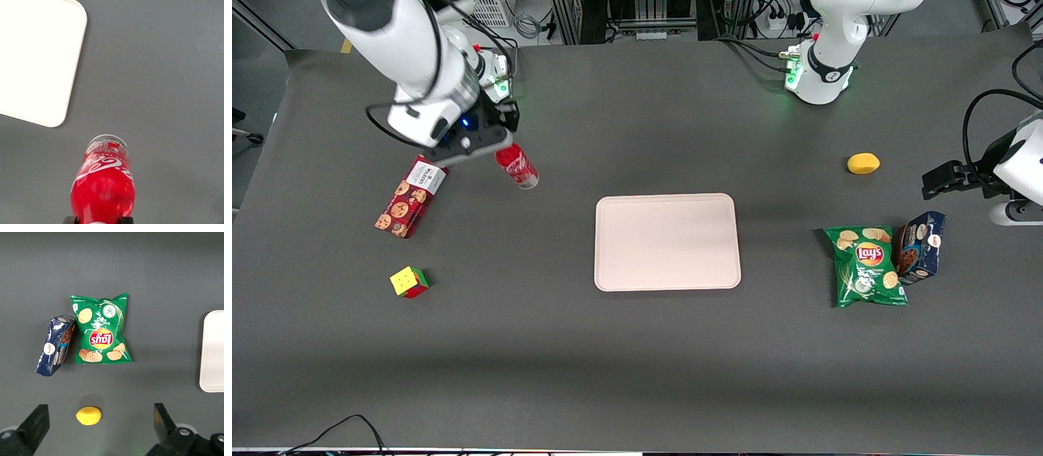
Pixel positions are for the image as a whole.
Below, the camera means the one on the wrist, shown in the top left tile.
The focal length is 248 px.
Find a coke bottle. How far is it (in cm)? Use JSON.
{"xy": [101, 216], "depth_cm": 15.0}
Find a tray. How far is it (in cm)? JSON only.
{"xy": [0, 49], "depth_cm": 52.7}
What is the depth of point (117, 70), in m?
0.531
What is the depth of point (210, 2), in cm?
48.7
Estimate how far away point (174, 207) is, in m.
0.618
